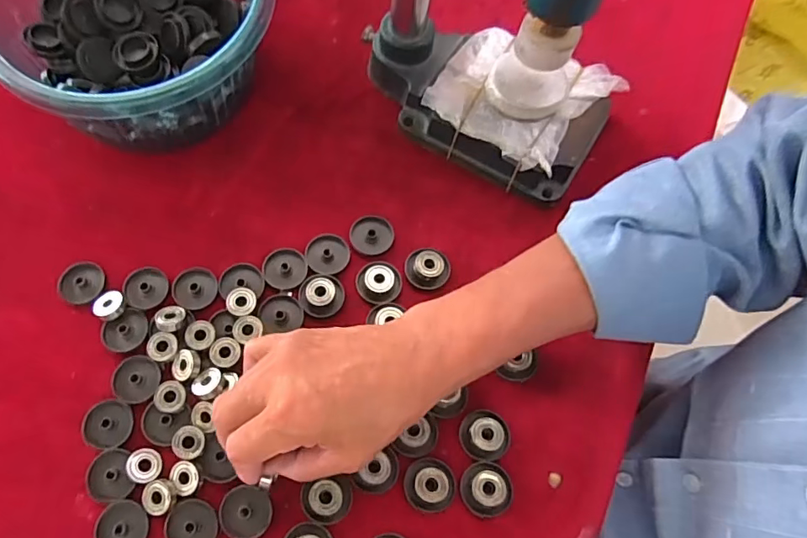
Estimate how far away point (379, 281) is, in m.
0.371
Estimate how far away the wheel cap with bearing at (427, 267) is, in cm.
38.1
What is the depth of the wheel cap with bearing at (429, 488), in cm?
33.0
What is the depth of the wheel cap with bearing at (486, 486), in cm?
32.8
